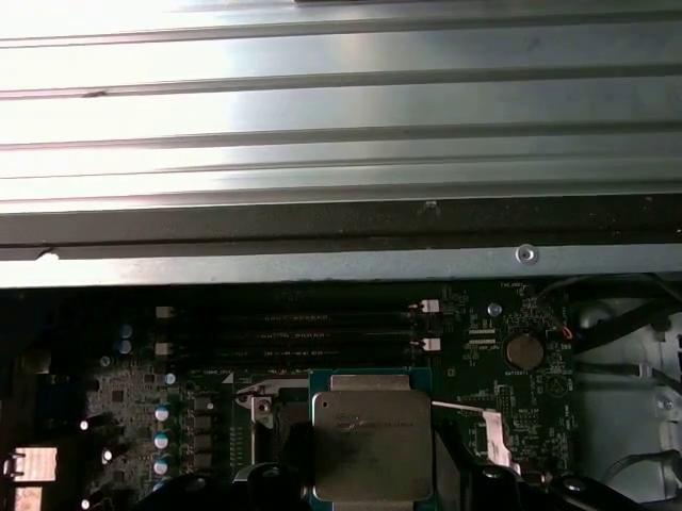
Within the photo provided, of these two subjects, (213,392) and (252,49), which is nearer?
(213,392)

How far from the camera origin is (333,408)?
145 mm

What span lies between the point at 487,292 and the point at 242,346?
0.479ft

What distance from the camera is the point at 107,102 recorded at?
0.297 meters

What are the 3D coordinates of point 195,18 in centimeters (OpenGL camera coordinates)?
(-10.3, 17.5, -30.0)

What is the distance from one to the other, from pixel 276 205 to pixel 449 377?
17.9 cm

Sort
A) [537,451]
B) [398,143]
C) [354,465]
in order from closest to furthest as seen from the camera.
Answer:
[354,465], [537,451], [398,143]

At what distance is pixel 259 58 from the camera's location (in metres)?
0.295

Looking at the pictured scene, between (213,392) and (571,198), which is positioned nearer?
(571,198)

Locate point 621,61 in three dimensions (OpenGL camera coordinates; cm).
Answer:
(19.2, 13.7, -28.4)

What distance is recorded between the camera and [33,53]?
1.000ft

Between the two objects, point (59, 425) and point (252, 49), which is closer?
point (59, 425)

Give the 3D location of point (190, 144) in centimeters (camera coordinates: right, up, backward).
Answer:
(-10.3, 8.1, -29.1)

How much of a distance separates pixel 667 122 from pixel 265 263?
310 millimetres

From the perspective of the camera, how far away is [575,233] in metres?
0.099

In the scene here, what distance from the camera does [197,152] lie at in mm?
290

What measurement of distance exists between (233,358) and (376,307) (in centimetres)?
8.8

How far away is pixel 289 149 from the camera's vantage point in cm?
28.7

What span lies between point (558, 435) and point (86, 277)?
24.6 centimetres

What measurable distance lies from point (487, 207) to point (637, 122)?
0.257m

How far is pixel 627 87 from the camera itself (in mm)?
282

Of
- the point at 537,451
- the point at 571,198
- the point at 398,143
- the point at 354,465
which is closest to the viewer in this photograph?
the point at 571,198

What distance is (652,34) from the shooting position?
0.285m
